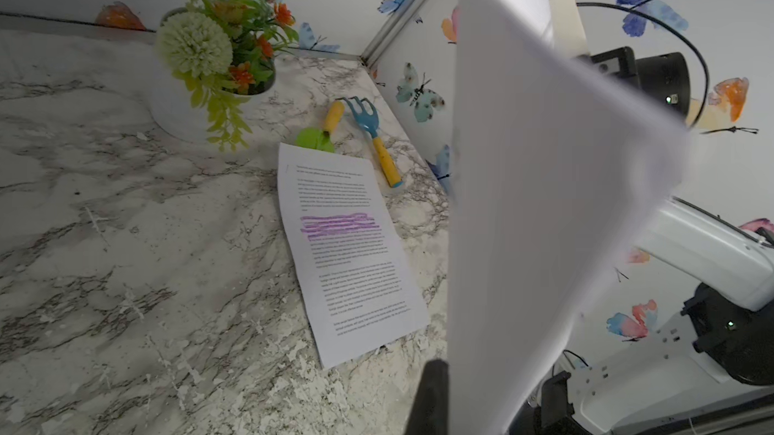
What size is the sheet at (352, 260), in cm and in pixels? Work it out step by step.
Physical size ~ 29.7 cm
Edge pixels: (321, 151), (377, 347)
Size in the image = sqrt((377 - 321)**2 + (347 - 151)**2) = 204 px
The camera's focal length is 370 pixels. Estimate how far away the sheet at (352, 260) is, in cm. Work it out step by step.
Distance from the camera = focal length * physical size / size in the image = 370 * 29.7 / 204 = 53.9 cm
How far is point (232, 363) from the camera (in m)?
0.383
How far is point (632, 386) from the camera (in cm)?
44.1
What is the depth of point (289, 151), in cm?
55.1
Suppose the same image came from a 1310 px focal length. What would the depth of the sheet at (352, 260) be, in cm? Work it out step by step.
Distance from the camera = focal length * physical size / size in the image = 1310 * 29.7 / 204 = 190.7 cm
